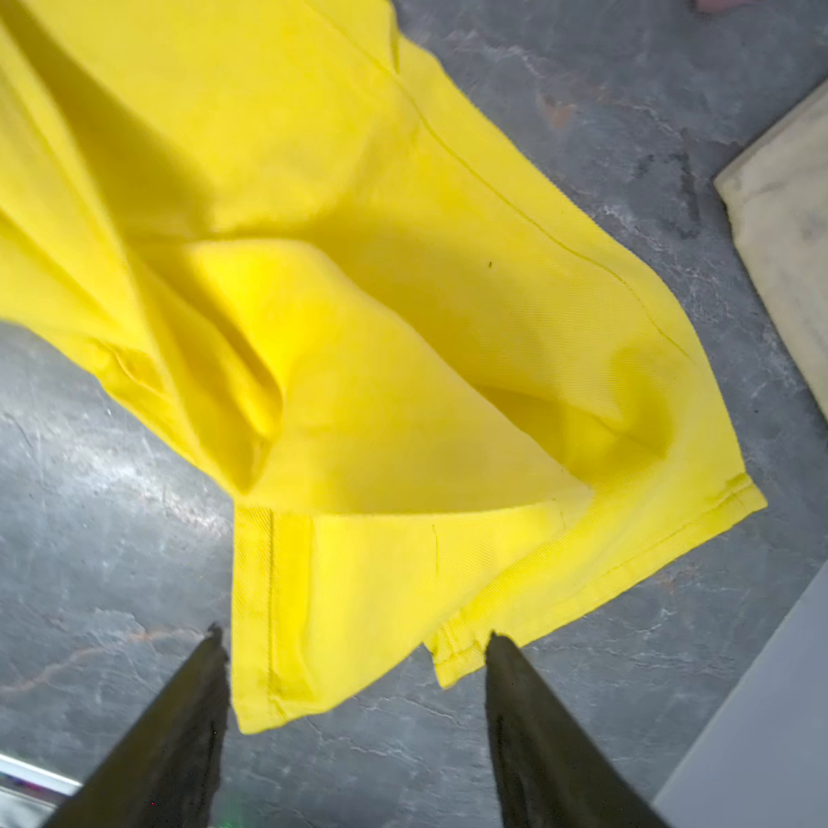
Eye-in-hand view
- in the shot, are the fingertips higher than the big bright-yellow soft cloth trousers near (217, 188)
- No.
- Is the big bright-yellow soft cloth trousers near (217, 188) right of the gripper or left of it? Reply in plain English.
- The big bright-yellow soft cloth trousers near (217, 188) lies to the gripper's left.
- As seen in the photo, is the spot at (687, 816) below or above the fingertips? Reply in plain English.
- The spot at (687, 816) appears below the fingertips in the photo.
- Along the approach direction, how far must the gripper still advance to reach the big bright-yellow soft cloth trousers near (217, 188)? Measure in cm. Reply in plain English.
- In the gripper's forward direction, the gap from the tips to the big bright-yellow soft cloth trousers near (217, 188) measures 15.4 cm.
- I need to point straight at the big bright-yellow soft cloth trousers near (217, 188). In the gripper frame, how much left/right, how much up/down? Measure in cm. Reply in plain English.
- The in-plane displacement from the gripper axis to the big bright-yellow soft cloth trousers near (217, 188) amounts to 5.9 cm to the left and 7.6 cm up.
